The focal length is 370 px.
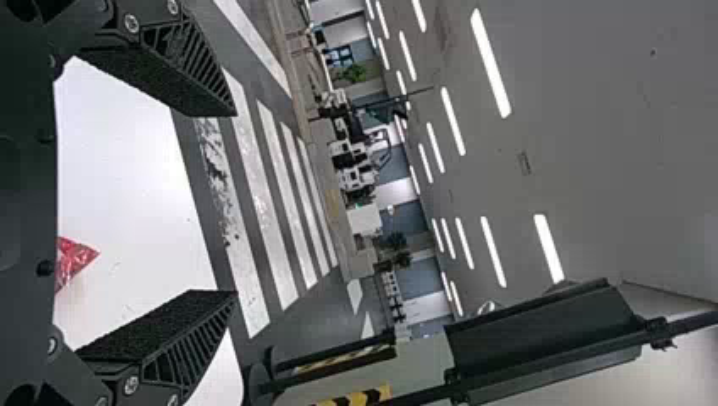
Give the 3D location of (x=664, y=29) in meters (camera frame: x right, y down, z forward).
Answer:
(1.544, -0.887, 1.880)

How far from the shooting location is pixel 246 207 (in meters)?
2.964

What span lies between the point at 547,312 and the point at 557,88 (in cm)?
221.1

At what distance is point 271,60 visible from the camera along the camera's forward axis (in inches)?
224.55

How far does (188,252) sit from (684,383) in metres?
2.725

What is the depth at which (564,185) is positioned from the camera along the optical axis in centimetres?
333.8

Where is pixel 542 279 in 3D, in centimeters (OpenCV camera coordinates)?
(219.2, 97.0, 451.2)

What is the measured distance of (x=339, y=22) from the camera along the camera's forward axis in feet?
46.007

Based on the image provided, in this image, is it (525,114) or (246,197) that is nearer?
(246,197)

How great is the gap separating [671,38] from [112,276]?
251.5 cm

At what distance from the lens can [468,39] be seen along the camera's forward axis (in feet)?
15.666

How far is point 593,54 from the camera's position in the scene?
2.457m

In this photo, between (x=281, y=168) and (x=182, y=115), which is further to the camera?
(x=281, y=168)

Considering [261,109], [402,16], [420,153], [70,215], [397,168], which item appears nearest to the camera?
[70,215]

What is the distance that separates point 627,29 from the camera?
2.117 meters

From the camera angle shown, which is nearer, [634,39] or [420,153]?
[634,39]

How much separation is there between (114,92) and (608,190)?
10.155ft

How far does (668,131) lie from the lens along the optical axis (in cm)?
203.3

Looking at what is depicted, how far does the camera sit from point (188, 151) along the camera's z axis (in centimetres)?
227.4

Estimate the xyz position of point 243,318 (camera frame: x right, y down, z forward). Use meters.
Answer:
(-0.782, 0.756, 2.354)

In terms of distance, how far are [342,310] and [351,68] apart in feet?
35.953

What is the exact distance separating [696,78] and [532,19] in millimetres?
1608

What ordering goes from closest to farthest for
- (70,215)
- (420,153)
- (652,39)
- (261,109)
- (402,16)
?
(70,215) < (652,39) < (261,109) < (402,16) < (420,153)
